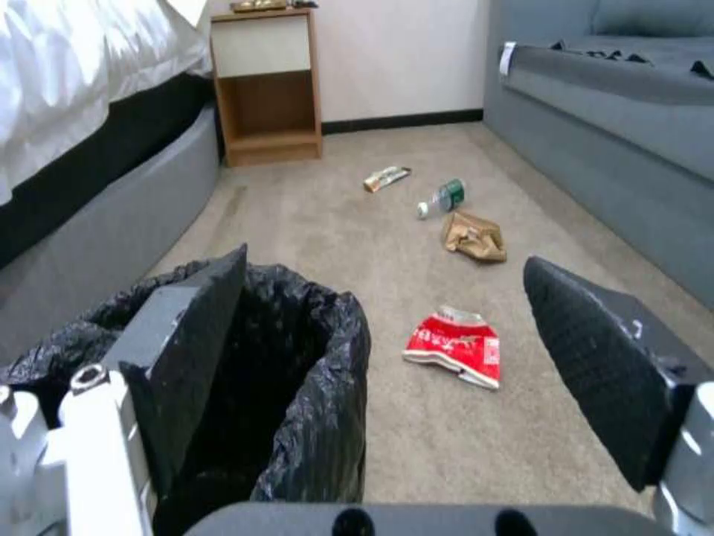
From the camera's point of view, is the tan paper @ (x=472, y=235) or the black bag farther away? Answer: The tan paper
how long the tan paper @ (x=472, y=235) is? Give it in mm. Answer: 156 millimeters
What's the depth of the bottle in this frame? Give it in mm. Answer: 1081 millimeters
